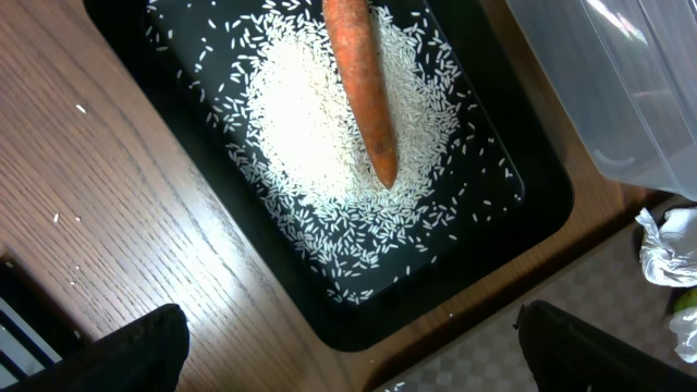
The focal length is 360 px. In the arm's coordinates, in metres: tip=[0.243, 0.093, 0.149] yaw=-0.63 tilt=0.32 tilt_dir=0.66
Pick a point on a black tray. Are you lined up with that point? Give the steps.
Black tray: at (352, 326)
Going straight down, the gripper lands at: (329, 212)
Gap right in the picture ~ 0.016 m
Gap up in the picture ~ -0.080 m
Picture right, in the arm's axes = (cos(yaw), sin(yaw)) = (cos(-0.63), sin(-0.63)) = (0.808, -0.589)
Picture up, in the arm's axes = (-sin(yaw), cos(yaw)) = (0.589, 0.808)
Move = gap right * picture right + gap up * picture up = 0.016 * (0.808, -0.589) + (-0.080) * (0.589, 0.808) = (-0.034, -0.074) m
Goal = tip + move = (0.243, 0.093) + (-0.034, -0.074) = (0.209, 0.019) m
Distance to move = sqrt((-0.034)**2 + (-0.074)**2) = 0.081 m
Lined up (within 0.02 m)? 0.081 >= 0.02, so no
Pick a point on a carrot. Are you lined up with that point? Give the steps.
Carrot: at (346, 17)
Going straight down, the gripper lands at: (329, 212)
Gap right in the picture ~ 0.008 m
Gap up in the picture ~ 0.120 m
Picture right, in the arm's axes = (cos(yaw), sin(yaw)) = (cos(-0.63), sin(-0.63)) = (0.808, -0.589)
Picture up, in the arm's axes = (-sin(yaw), cos(yaw)) = (0.589, 0.808)
Move = gap right * picture right + gap up * picture up = 0.008 * (0.808, -0.589) + 0.120 * (0.589, 0.808) = (0.077, 0.092) m
Goal = tip + move = (0.243, 0.093) + (0.077, 0.092) = (0.320, 0.185) m
Distance to move = sqrt(0.077**2 + 0.092**2) = 0.120 m
Lined up (within 0.02 m)? 0.120 >= 0.02, so no
